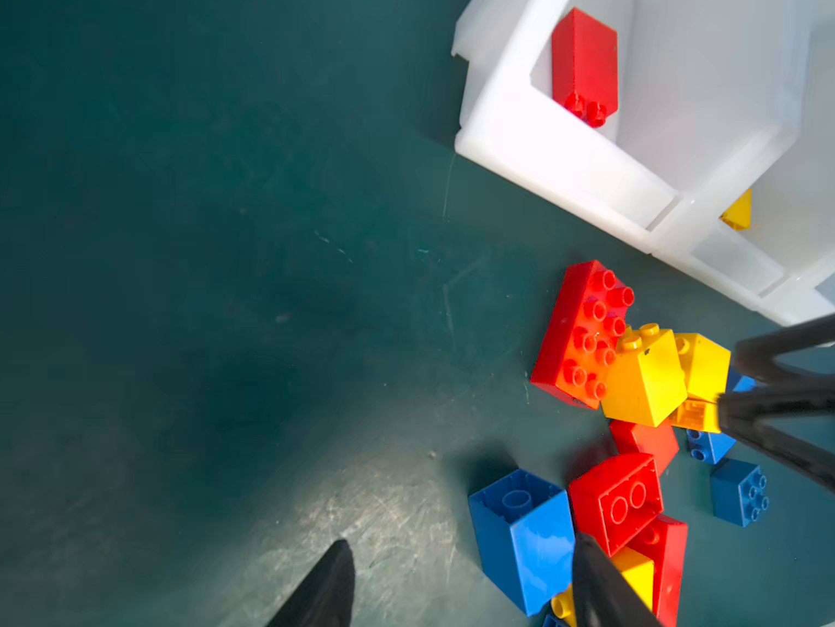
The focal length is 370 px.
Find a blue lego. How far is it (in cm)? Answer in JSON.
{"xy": [520, 508], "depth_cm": 15.4}
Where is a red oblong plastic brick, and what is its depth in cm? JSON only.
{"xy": [615, 497], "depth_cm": 18.6}
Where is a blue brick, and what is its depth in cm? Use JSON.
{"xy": [706, 445], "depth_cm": 24.6}
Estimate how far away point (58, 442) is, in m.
0.101
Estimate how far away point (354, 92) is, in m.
0.139
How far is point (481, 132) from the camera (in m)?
0.129
